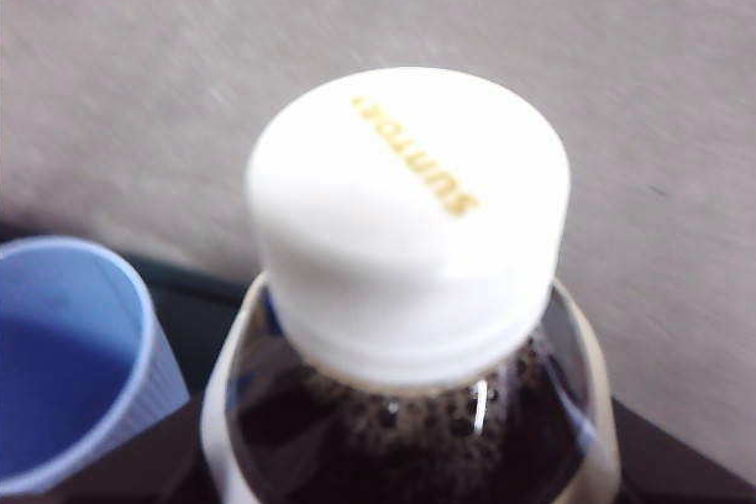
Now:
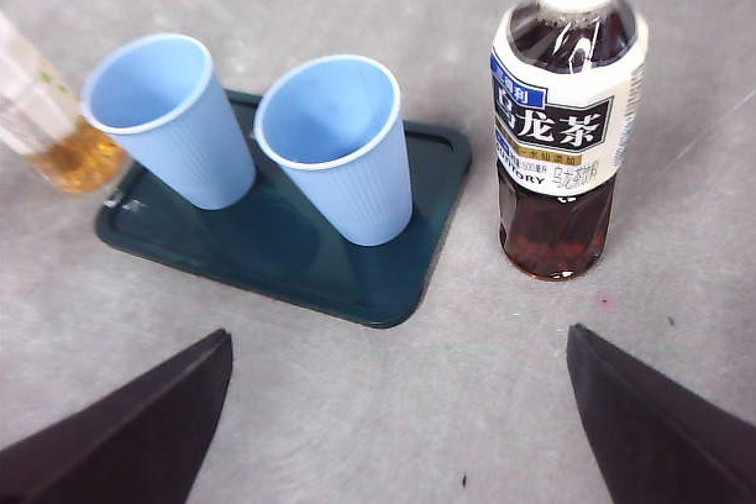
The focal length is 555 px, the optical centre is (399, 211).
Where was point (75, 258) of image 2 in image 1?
out of view
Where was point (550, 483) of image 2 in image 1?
out of view
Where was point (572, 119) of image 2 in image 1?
out of view
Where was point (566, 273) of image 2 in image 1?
out of view
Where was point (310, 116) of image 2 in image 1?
[13, 315]
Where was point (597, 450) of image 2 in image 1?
on the gripper
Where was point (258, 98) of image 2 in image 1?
out of view
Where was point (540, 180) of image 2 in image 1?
out of view
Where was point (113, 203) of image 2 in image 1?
out of view
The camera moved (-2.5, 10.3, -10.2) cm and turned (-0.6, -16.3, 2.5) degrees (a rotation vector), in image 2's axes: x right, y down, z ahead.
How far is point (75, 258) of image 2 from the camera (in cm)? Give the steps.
Same point in image 1: out of view, so can't triangulate
Depth by eye ≈ 42.7 cm
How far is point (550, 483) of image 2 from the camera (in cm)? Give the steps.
Same point in image 1: out of view, so can't triangulate
Depth by eye ≈ 28.9 cm
